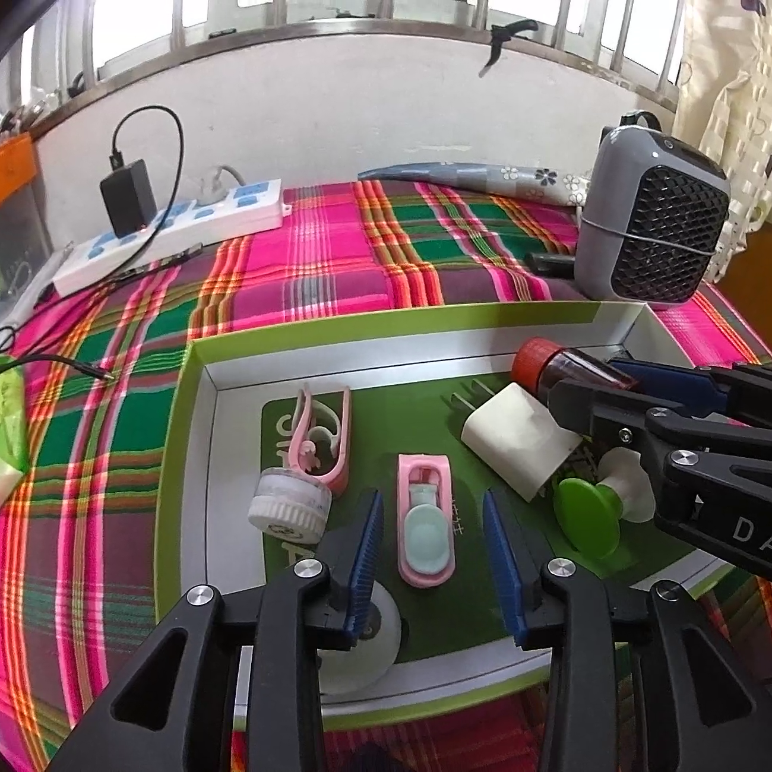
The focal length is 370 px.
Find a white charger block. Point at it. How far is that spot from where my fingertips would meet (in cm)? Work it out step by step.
Where the fingertips would meet: pixel (429, 499), depth ≈ 13.1 cm
White charger block: pixel (512, 432), depth ≈ 13.8 cm
Forward = object depth - fingertip depth = 13.8 - 13.1 = 0.7 cm
Right of the fingertips ≈ 3.2 cm
Down from the fingertips ≈ -2.4 cm
Straight-line distance = √(forward² + right² + down²) = √(0.7² + 3.2² + (-2.4)²) = 4.1 cm
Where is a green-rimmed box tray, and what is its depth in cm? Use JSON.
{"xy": [402, 363], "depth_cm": 17.6}
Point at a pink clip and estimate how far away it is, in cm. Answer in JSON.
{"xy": [300, 456], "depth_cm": 12.6}
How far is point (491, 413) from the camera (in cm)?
14.3
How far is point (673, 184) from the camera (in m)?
0.154
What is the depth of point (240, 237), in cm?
26.0
